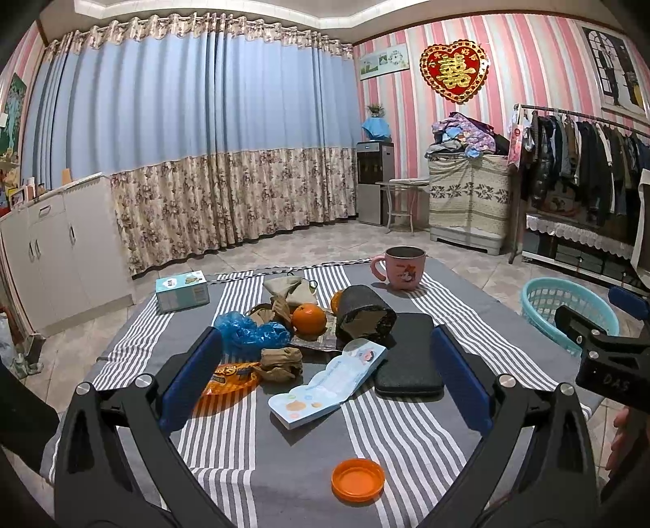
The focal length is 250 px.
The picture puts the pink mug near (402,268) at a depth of 44.2 cm.
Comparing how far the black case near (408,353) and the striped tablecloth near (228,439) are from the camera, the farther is the black case.
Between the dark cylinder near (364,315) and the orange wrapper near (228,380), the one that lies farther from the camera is the dark cylinder.
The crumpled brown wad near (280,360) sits 25.5 cm from the camera.
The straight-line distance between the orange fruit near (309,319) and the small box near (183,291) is 26.4 cm.
